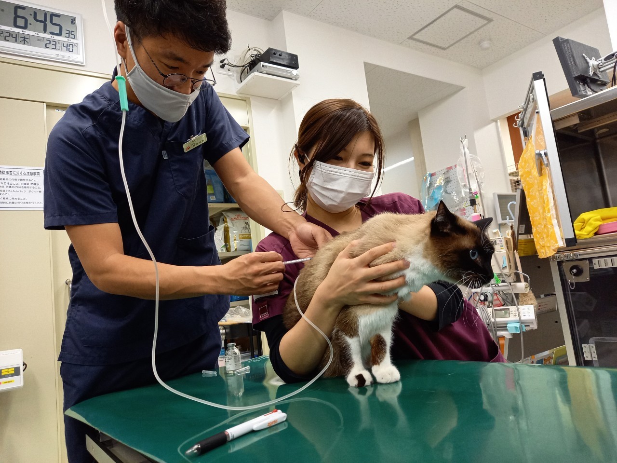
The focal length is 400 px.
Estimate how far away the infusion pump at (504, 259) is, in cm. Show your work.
Edge pixels: (505, 236), (507, 281)
Real span ≈ 32.4 cm
Span in the image = sqrt((507 - 505)^2 + (281 - 236)^2) = 45 px
Depth = focal length * real span / span in the image = 400 * 32.4 / 45 = 288.0 cm
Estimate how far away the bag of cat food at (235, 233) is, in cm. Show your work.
Edge pixels: (236, 210), (239, 251)
Real span ≈ 34.3 cm
Span in the image = sqrt((239 - 236)^2 + (251 - 210)^2) = 41 px
Depth = focal length * real span / span in the image = 400 * 34.3 / 41 = 334.6 cm
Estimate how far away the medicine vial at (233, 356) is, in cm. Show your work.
Edge pixels: (230, 342), (234, 372)
Real span ≈ 10.6 cm
Span in the image = sqrt((234 - 230)^2 + (372 - 342)^2) = 30 px
Depth = focal length * real span / span in the image = 400 * 10.6 / 30 = 141.3 cm
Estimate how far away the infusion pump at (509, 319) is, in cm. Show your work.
Edge pixels: (491, 323), (536, 318)
Real span ≈ 27.4 cm
Span in the image = sqrt((536 - 491)^2 + (323 - 318)^2) = 45 px
Depth = focal length * real span / span in the image = 400 * 27.4 / 45 = 243.6 cm
